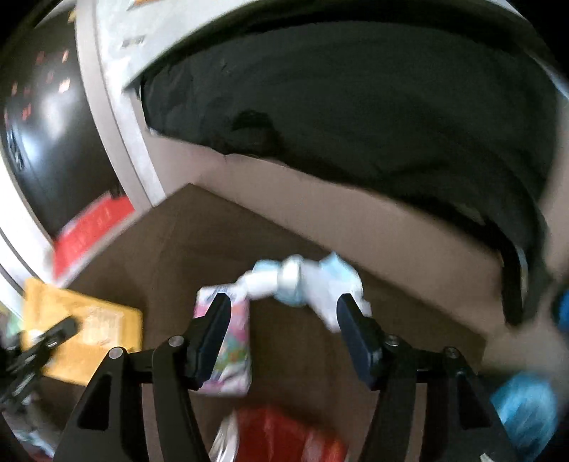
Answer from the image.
| measured distance the spot at 239,286 to the spot at 418,329 (mm) | 195 |
| depth at the spot at 239,286 (mm) | 221 |
| dist the spot at 449,297 to the spot at 120,126 (mm) | 858 |
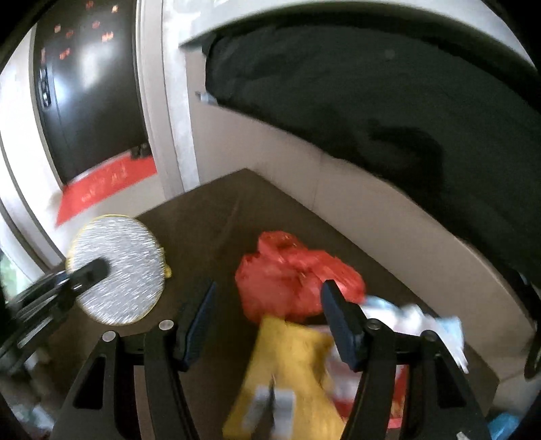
| measured distance the spot at 182,375 to the spot at 202,329 (mm) | 118 |
| depth at the spot at 252,112 (mm) | 299 |
| dist the spot at 204,113 to the spot at 252,112 (mm) | 243 |
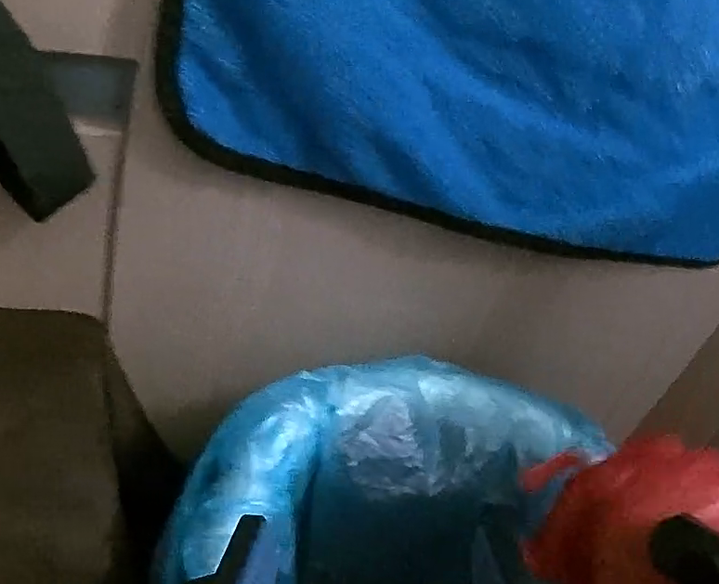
| measured distance the spot at 594,413 to the spot at 634,554 (mm) | 275 |
| depth at the spot at 594,413 (mm) | 406 |
| dist the spot at 243,367 to the spot at 441,493 (mm) | 118 |
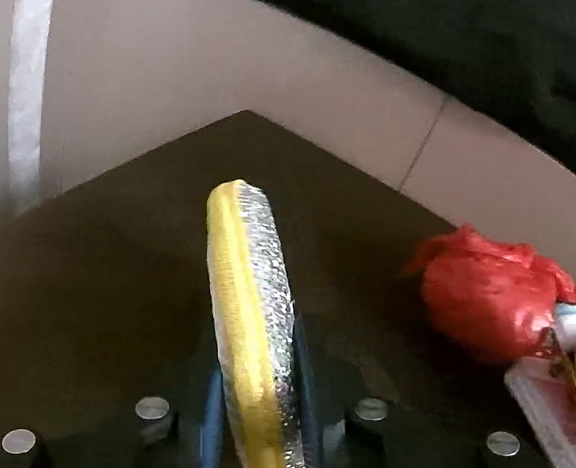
| measured distance the spot at 122,292 to the spot at 398,276 (mm) | 170 |
| depth at the spot at 170,386 (mm) | 86 |
| dist the spot at 325,64 to the spot at 117,328 (mm) | 276 |
